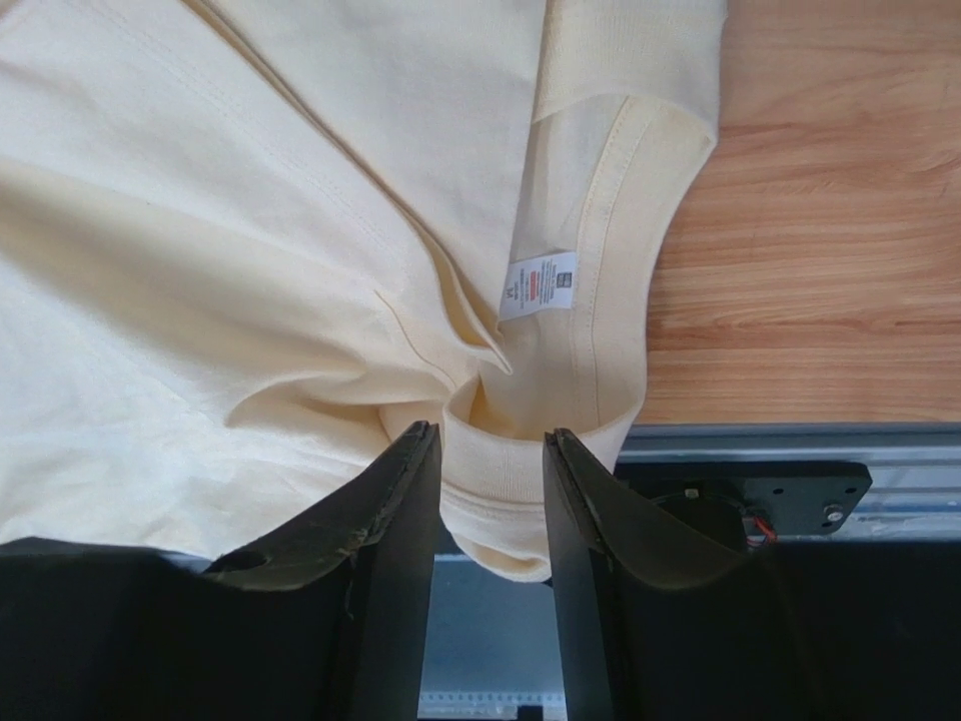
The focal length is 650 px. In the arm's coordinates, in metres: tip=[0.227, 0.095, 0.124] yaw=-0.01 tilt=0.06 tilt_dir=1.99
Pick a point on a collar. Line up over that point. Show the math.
Collar: at (610, 300)
Spot straight below the gripper: (497, 168)
Gap right in the picture ≈ 0.046 m
Gap up in the picture ≈ -0.059 m
Picture right, in the arm's axes = (cos(yaw), sin(yaw)) = (cos(-0.01), sin(-0.01)) = (1.000, -0.010)
Picture up, in the arm's axes = (-sin(yaw), cos(yaw)) = (0.010, 1.000)
Move = gap right × picture right + gap up × picture up = 0.046 × (1.000, -0.010) + (-0.059) × (0.010, 1.000) = (0.045, -0.059) m
Goal = tip + move = (0.227, 0.095) + (0.045, -0.059) = (0.272, 0.036) m
Distance to move = √(0.045² + (-0.059)²) = 0.074 m
Lined up already (within 0.02 m)? 0.074 ≥ 0.02, so no
